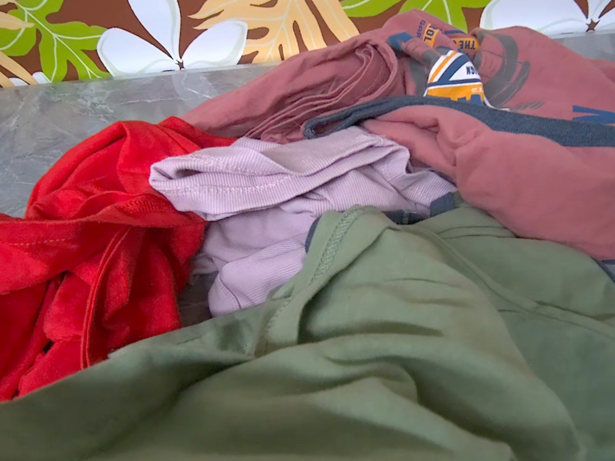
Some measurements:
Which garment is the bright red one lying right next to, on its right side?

The bright red garment is next to the lilac ribbed one.

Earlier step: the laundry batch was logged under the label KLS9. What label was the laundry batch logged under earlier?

The laundry batch was logged under the label KLS9.

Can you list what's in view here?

Several crumpled garments, a grey surface, a leaf-and-flower patterned backdrop

What's the distance to the red garment at 27,280 from the camera position in inches? Use a full sentence.

The red garment at 27,280 appears at a camera distance of 7.8 inches.

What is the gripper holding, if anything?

Nothing

